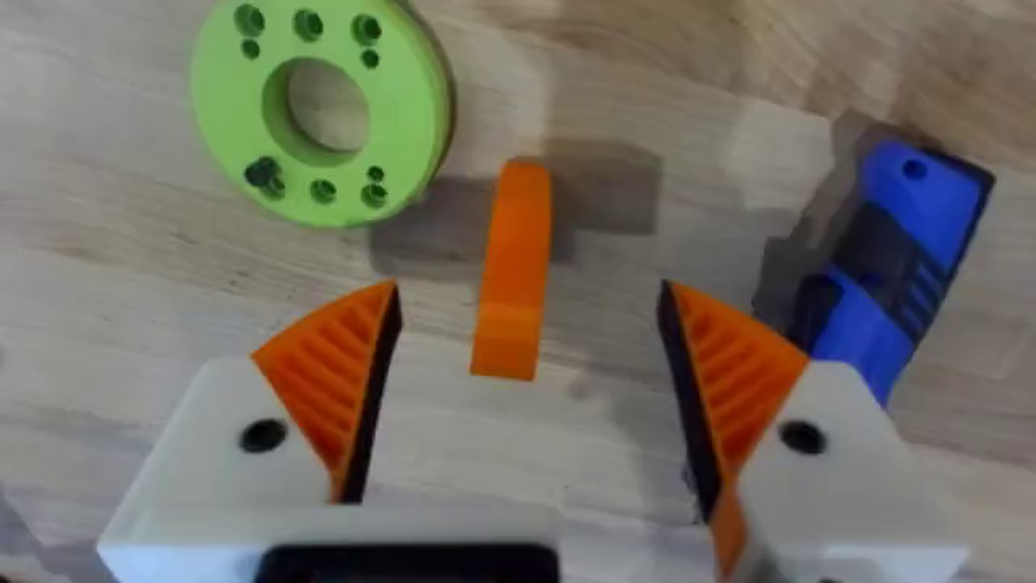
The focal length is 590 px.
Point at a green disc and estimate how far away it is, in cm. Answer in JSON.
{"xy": [326, 187], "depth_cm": 22.7}
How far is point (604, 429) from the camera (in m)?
0.299
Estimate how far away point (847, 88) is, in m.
0.219
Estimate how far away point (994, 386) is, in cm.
28.2
